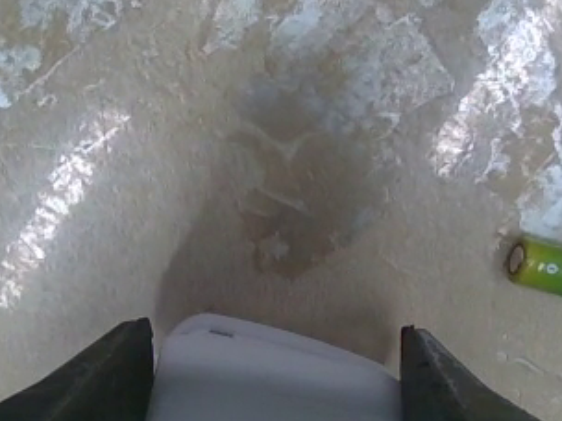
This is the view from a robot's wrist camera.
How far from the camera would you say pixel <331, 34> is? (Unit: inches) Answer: 5.7 inches.
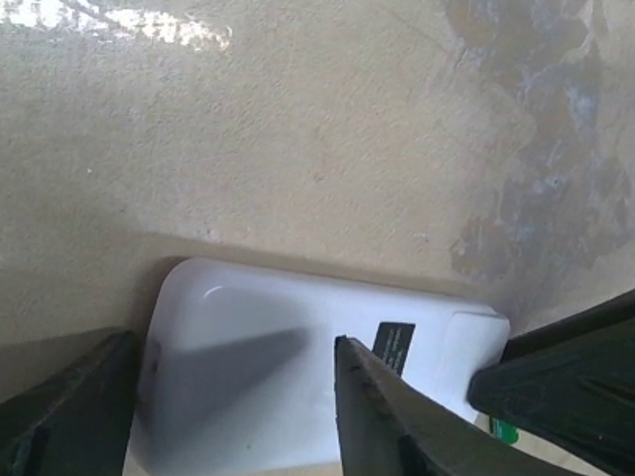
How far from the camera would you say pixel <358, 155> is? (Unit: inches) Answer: 7.2 inches.
